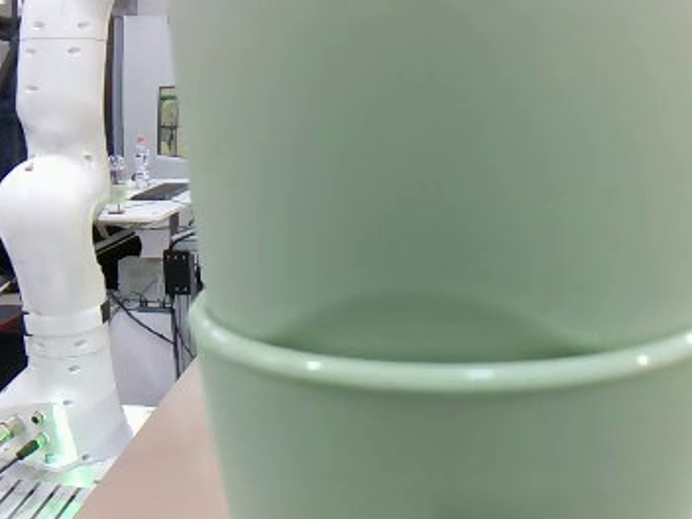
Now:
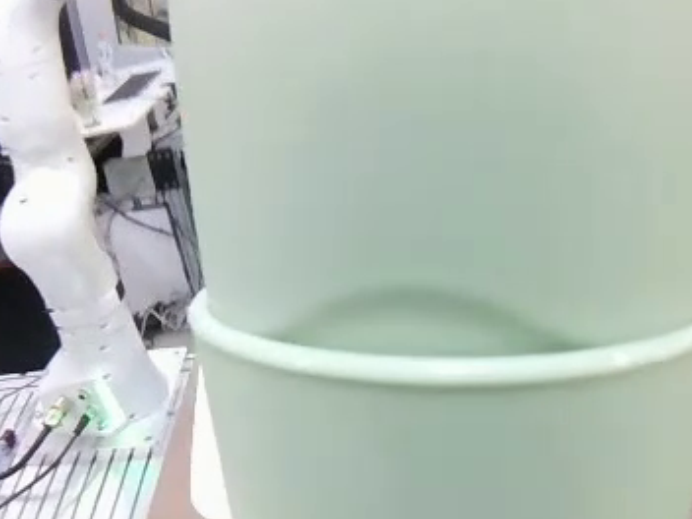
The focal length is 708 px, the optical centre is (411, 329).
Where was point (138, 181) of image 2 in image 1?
[149, 283]
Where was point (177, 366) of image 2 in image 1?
[143, 421]
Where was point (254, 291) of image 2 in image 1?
moved
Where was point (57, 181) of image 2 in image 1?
[68, 169]
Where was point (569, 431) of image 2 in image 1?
moved
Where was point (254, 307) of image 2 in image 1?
moved
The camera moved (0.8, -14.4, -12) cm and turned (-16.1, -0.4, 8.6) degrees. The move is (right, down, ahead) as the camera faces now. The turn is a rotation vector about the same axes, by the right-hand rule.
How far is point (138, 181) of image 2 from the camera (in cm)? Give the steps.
Same point in image 1: (149, 283)
Lens distortion: too large to triangulate
Estimated depth ≈ 245.9 cm
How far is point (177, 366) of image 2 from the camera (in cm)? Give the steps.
Same point in image 1: (143, 421)
Lens distortion: too large to triangulate
Estimated depth ≈ 109.6 cm
